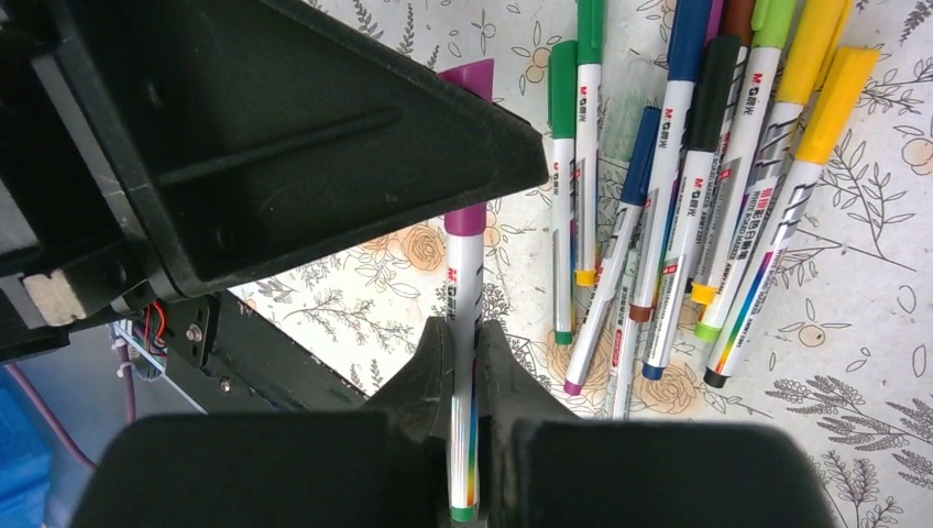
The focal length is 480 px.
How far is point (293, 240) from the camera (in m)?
0.106
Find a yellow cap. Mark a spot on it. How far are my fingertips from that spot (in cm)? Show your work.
Where the fingertips would meet: pixel (468, 327), depth: about 14.9 cm
Yellow cap: pixel (853, 65), depth: about 16.4 cm
Ahead = object depth - fingertip depth = 16.4 - 14.9 = 1.5 cm
Right of the fingertips: about 13.4 cm
Down from the fingertips: about -8.9 cm
Distance = sqrt(ahead^2 + right^2 + down^2) = sqrt(1.5^2 + 13.4^2 + (-8.9)^2) = 16.2 cm
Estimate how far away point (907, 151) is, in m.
0.170
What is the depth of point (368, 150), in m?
0.104
